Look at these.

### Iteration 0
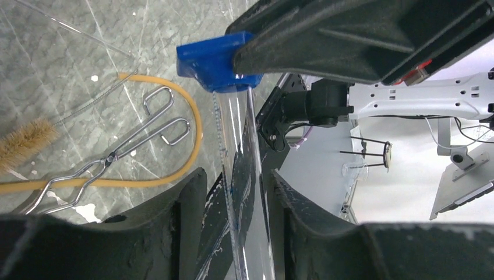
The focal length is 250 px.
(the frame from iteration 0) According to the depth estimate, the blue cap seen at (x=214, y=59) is 11cm from the camera.

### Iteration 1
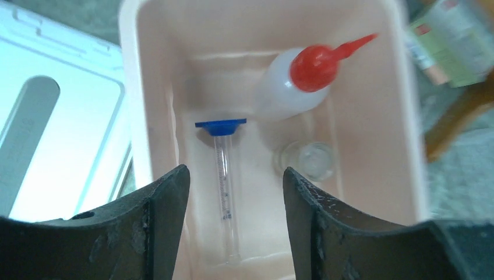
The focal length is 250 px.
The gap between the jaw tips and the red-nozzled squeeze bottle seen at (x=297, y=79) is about 10cm.
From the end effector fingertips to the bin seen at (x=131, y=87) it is 9cm.
